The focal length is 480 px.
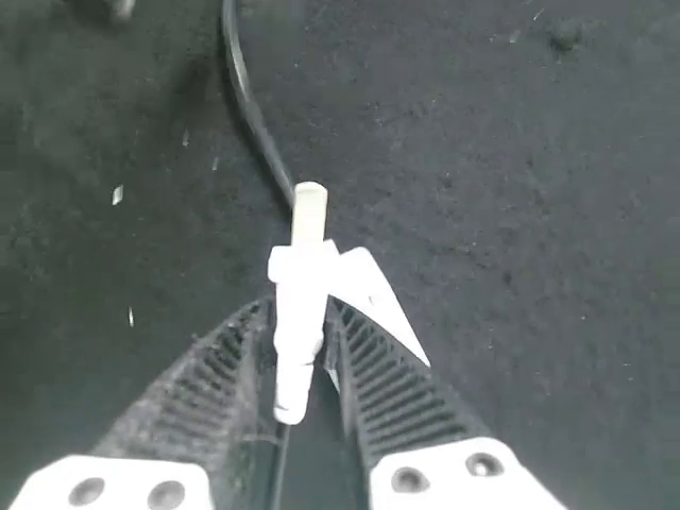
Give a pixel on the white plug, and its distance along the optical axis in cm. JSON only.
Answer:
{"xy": [299, 308], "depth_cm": 12.1}

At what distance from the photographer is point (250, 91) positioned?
18.1 centimetres

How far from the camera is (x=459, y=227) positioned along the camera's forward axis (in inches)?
7.72

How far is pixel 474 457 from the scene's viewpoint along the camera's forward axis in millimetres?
79

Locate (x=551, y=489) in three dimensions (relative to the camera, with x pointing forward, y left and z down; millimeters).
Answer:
(179, -81, 89)

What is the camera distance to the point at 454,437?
0.277 ft

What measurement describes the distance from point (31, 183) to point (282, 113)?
8.9 centimetres

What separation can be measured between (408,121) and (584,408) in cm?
13.4

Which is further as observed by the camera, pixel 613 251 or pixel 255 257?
pixel 613 251

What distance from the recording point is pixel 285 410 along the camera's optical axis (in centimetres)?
12.1

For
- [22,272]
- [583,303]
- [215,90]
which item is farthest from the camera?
[583,303]

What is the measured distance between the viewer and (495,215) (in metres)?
0.20

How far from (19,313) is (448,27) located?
0.658 ft

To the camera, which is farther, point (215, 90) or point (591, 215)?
point (591, 215)

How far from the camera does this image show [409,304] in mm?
183

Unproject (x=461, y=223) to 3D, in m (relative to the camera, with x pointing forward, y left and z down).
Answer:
(0.197, -0.052, -0.010)

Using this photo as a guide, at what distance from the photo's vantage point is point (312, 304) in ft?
0.40

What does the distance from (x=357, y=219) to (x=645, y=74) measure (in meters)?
0.17
